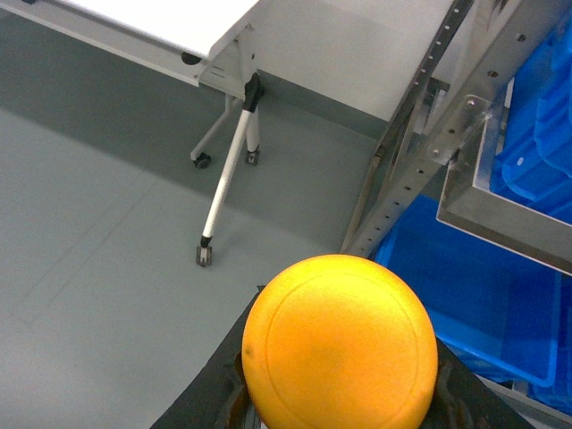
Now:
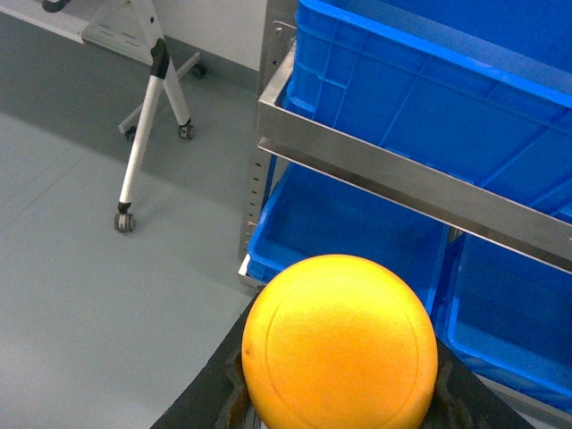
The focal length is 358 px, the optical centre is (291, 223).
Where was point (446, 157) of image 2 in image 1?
out of view
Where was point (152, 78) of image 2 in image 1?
[244, 112]
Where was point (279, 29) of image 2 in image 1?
[471, 103]
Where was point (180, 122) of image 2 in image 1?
[249, 149]
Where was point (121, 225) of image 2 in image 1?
[203, 259]
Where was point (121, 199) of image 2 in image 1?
[205, 233]
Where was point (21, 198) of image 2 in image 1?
[97, 229]
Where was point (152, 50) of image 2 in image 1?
[246, 85]
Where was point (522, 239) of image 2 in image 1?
out of view
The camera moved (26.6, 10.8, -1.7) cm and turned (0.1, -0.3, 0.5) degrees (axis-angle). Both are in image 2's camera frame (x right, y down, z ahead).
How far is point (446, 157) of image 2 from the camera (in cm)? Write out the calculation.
In image 1: out of view, so can't triangulate
Depth ≈ 43.1 cm
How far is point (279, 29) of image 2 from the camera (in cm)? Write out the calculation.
In image 1: (471, 103)
Lens distortion: small
Without the rotation = (471, 103) rotated by (-0.1, 0.3, -0.5) degrees = (472, 102)
Parallax in x = 472 − 279 = 193 px
Pixels from centre = 472 − 291 = 181 px
Depth = (focal length × move right − pixels from centre × move ahead) ÷ parallax = (358 × 26.6 − 181 × (-1.7)) ÷ 193 = (9522.8 − (-307.7)) ÷ 193 = 9830.5 ÷ 193 = 50.9 cm
